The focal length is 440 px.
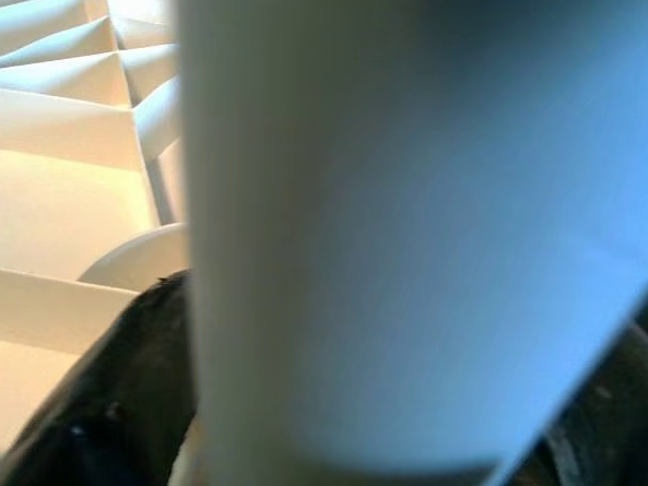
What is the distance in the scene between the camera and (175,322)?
0.072m

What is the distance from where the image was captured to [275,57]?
3.39 inches

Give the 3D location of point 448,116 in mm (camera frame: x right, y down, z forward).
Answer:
(21, -22, 75)

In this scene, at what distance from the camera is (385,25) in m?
0.069

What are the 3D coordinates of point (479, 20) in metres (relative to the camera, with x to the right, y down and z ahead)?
(0.025, -0.035, 0.069)

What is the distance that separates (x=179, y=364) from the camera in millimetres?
73

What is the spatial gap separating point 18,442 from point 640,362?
0.302ft

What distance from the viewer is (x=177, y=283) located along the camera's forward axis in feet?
0.244

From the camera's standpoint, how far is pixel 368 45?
0.240ft

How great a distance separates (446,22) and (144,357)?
69mm

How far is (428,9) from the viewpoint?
68 mm

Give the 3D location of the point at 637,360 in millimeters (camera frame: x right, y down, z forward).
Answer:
(46, 17, 66)

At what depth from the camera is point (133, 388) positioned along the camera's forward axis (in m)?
0.063

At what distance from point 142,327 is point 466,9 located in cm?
7.1

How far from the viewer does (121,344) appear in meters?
0.066
